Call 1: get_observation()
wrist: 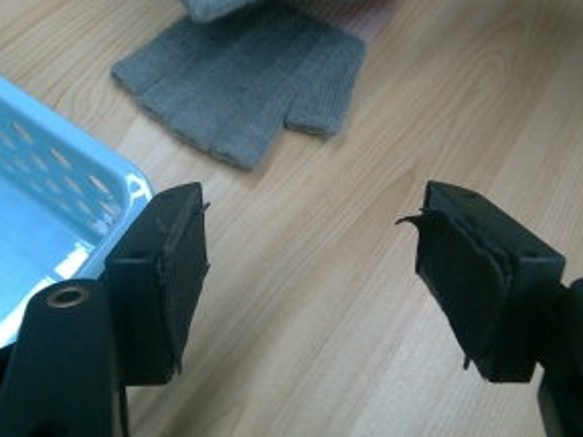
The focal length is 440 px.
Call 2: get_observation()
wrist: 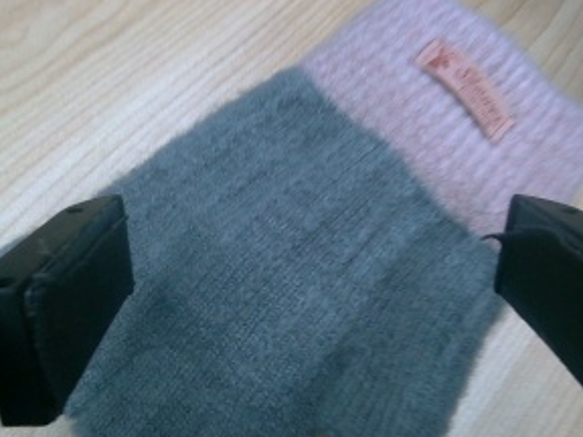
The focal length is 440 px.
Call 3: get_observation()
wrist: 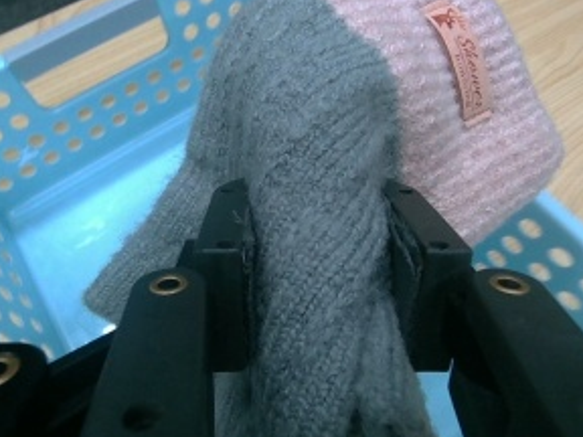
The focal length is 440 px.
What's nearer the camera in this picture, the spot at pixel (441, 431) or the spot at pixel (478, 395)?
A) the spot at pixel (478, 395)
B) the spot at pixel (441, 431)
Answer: A
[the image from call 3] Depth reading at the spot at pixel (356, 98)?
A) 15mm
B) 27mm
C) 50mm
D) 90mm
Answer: D
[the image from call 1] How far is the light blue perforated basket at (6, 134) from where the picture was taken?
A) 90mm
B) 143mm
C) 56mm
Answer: B
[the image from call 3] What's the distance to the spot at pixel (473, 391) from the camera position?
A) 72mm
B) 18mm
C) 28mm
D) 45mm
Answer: A
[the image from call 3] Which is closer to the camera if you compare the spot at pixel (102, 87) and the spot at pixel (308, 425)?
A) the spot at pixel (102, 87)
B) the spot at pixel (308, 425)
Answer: B
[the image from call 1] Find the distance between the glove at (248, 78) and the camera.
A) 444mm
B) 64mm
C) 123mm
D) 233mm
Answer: D
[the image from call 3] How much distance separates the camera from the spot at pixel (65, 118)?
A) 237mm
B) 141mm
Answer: A
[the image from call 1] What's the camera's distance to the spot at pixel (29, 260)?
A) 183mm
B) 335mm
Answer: A
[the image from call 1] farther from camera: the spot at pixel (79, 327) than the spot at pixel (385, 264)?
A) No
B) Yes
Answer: A
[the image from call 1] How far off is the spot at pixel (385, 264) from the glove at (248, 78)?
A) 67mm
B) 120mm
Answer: B
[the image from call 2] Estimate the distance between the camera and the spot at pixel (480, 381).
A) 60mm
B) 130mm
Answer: B
